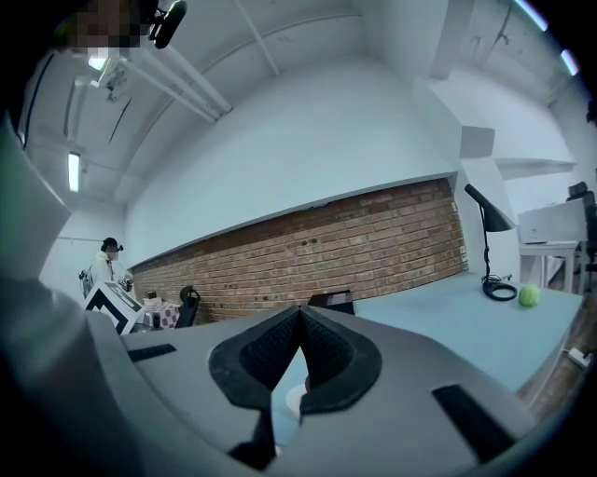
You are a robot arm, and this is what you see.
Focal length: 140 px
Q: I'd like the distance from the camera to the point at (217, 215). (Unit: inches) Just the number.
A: 41.1
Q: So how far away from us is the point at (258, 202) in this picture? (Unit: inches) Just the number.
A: 36.9
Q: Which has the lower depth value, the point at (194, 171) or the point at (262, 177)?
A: point at (262, 177)
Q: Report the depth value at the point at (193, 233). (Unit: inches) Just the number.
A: 44.2
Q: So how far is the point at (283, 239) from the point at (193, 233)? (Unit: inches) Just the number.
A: 34.6
